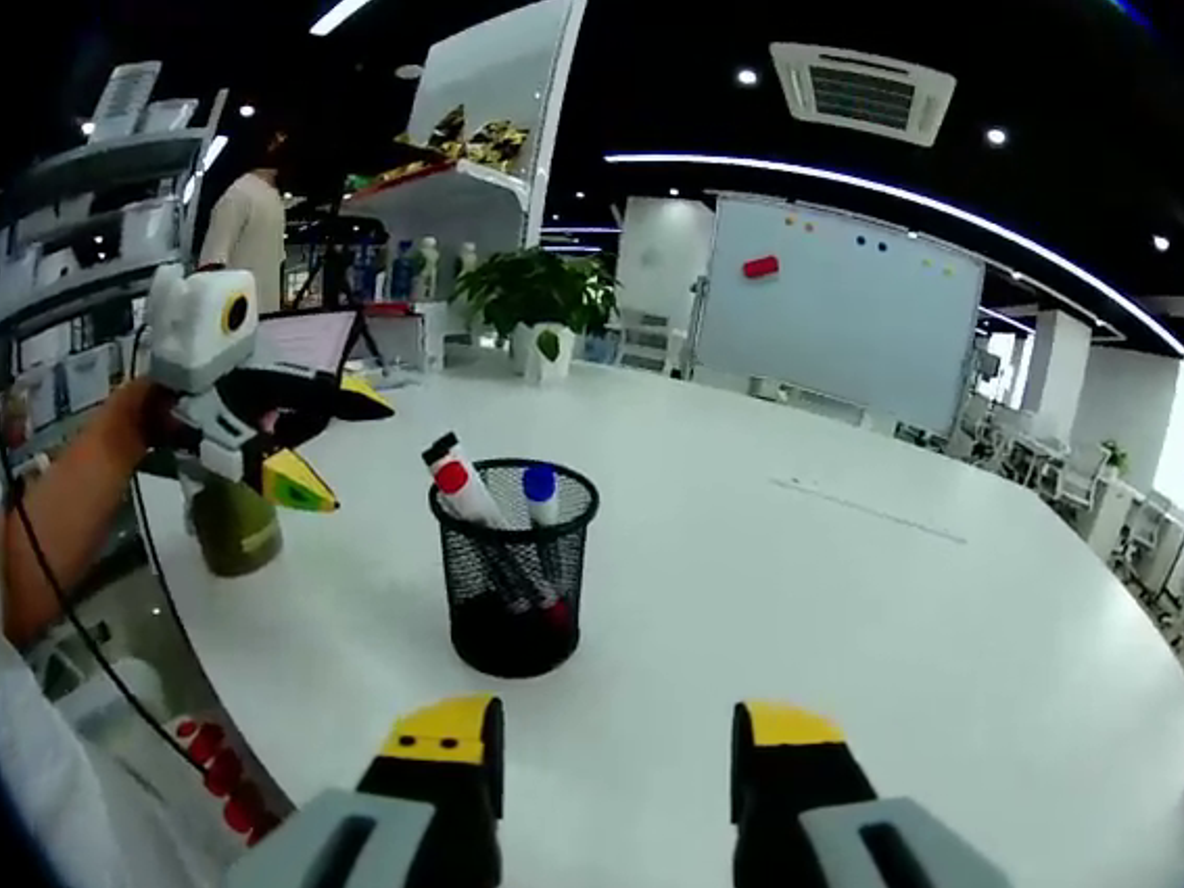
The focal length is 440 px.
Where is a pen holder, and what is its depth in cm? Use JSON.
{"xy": [510, 577], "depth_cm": 20.0}
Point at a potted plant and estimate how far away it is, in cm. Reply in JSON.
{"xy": [533, 295], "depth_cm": 84.2}
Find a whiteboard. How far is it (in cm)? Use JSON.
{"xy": [863, 320], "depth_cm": 111.3}
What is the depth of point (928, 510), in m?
0.537
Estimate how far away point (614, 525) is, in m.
0.401
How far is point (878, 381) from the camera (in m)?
1.158
